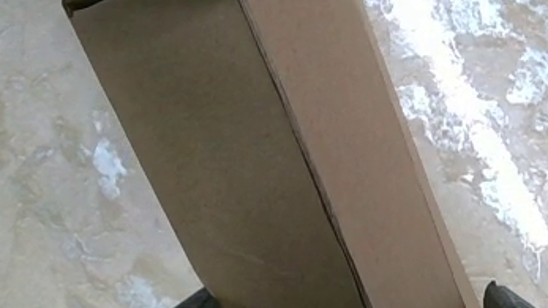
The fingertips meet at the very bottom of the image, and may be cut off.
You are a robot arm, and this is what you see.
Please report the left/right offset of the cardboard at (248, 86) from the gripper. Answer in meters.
0.02 m to the left
